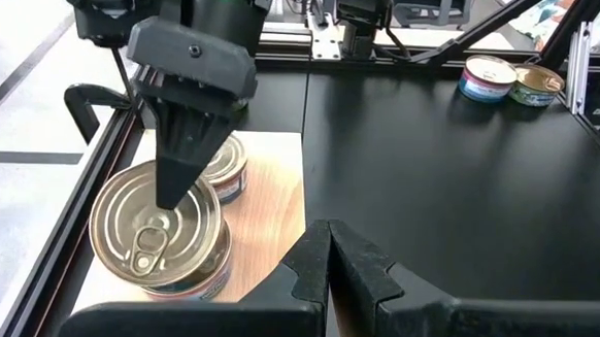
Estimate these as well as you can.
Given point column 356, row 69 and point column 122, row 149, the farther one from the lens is point column 356, row 69.
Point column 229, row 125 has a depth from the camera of 7.2in.
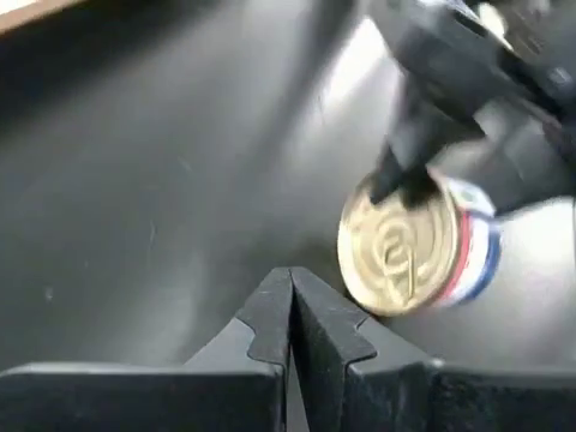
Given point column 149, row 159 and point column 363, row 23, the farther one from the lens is point column 363, row 23.
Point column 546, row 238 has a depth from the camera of 14.8in.
